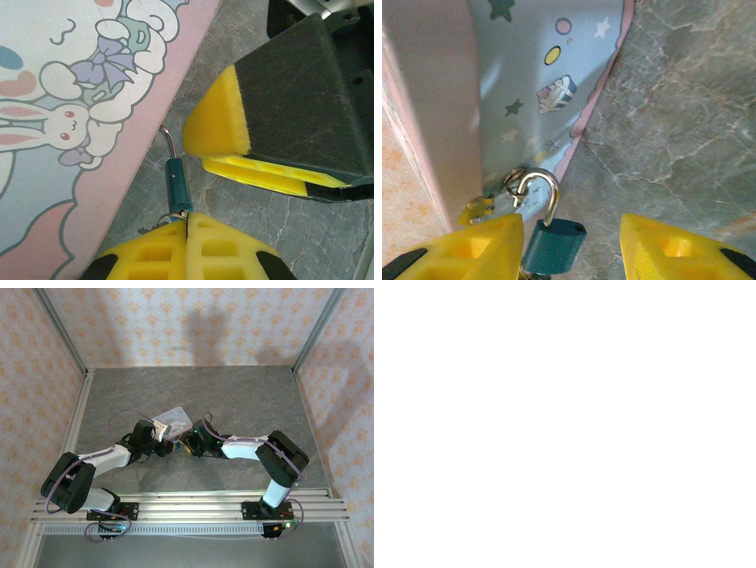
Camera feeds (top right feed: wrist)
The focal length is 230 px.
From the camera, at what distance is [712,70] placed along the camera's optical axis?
0.229ft

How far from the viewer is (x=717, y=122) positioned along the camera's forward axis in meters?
0.074

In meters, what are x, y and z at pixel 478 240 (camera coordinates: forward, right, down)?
(0.071, -0.029, 0.032)

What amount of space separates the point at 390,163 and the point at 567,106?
2.002 feet

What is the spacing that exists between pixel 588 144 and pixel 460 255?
0.256 feet

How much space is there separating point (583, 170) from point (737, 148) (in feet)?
0.269

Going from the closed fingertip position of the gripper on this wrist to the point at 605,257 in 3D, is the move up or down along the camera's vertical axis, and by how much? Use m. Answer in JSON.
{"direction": "down", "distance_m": 0.048}

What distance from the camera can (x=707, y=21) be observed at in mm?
66

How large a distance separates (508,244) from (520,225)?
0.014m

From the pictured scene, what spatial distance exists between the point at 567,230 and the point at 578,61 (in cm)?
7.5

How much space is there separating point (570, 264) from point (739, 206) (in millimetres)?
76

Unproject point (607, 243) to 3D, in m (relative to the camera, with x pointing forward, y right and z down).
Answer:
(0.150, 0.024, 0.069)

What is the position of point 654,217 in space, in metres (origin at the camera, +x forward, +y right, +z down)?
(0.110, 0.040, 0.038)

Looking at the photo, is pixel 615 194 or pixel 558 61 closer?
pixel 558 61

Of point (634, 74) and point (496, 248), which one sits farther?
point (634, 74)

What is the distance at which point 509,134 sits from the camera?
9.0 centimetres

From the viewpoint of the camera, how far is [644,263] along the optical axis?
2.59 inches

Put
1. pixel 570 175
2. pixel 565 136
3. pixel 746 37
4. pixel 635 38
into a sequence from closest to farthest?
pixel 746 37, pixel 635 38, pixel 565 136, pixel 570 175

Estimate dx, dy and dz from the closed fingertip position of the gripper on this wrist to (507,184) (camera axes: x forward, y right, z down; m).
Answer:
(0.014, -0.031, -0.013)

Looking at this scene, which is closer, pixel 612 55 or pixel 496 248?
pixel 496 248

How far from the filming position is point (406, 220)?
52.3 cm

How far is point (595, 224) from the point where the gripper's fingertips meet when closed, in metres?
0.065

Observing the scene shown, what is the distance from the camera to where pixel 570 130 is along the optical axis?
117mm

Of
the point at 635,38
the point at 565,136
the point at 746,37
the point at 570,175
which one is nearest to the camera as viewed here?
the point at 746,37

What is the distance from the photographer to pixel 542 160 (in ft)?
0.394

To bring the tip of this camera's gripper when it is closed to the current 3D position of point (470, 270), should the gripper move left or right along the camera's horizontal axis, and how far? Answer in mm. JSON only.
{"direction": "left", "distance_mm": 25}

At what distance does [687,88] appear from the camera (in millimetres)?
77
